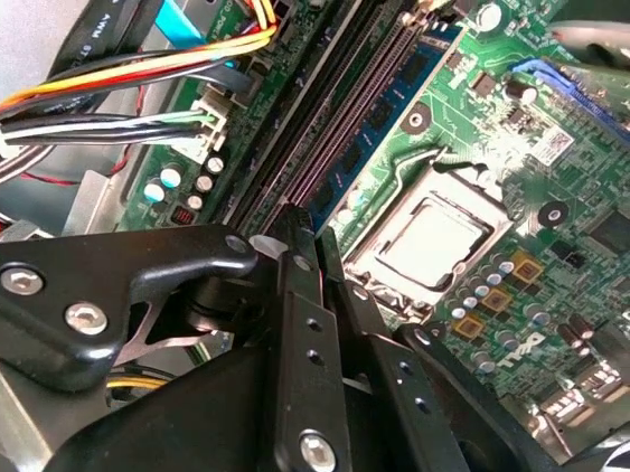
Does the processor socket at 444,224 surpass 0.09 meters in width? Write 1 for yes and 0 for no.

0

